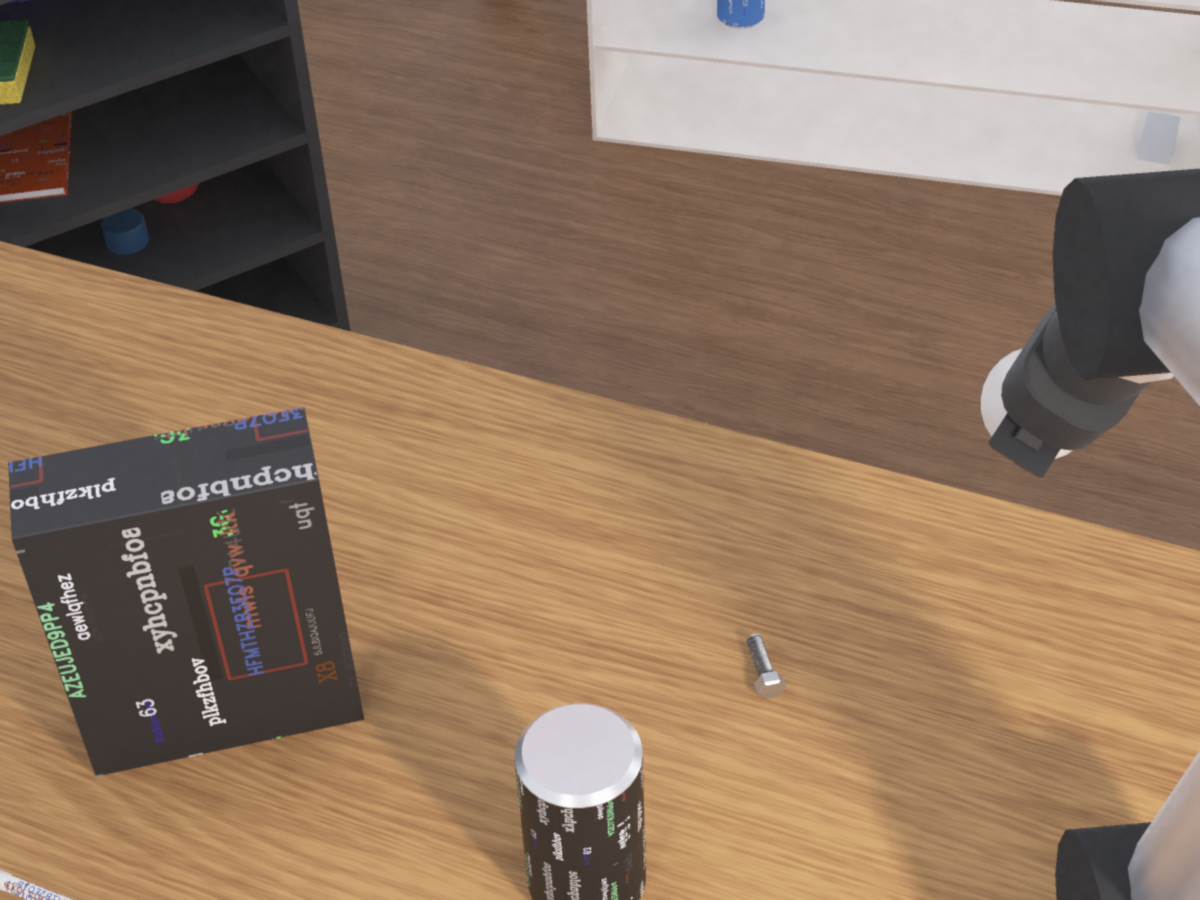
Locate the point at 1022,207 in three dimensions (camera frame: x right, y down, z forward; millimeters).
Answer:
(573, -329, 2713)

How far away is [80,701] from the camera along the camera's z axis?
112.8 centimetres

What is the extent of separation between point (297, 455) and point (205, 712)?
0.188 meters

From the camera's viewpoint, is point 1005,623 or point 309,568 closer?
point 309,568

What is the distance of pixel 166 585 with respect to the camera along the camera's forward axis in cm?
108.1

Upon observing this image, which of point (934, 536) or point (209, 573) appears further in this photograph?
point (934, 536)

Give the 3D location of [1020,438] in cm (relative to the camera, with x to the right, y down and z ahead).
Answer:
(22.8, -0.6, 108.7)

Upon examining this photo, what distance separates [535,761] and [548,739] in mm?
15

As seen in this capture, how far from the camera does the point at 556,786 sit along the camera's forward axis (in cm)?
101.3

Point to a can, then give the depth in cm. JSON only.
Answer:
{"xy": [582, 804], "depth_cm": 100.8}

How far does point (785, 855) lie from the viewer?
112.2 cm

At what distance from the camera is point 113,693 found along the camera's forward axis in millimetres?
1130

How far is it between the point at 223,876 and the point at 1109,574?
0.573m

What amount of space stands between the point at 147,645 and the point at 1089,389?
1.728ft

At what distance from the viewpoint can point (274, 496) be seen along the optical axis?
1.055 meters

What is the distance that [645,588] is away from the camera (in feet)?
4.156

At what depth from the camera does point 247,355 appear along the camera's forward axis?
4.713ft

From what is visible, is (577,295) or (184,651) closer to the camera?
(184,651)
